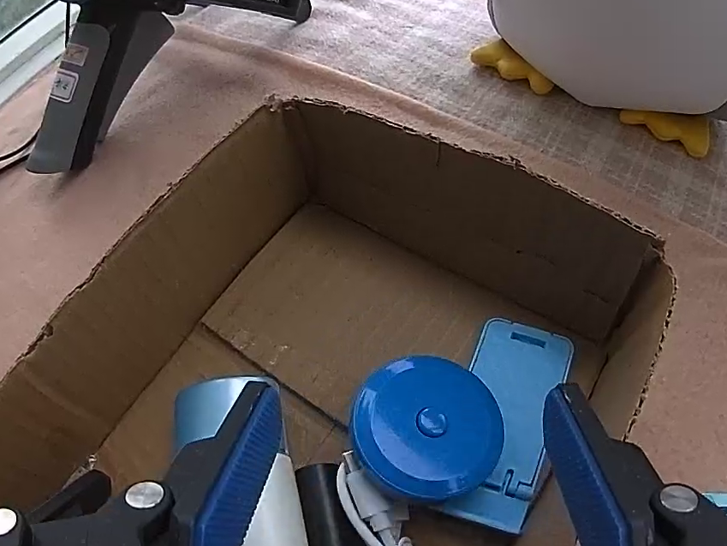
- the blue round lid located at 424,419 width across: 48 millimetres
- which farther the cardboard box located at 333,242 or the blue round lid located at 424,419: the cardboard box
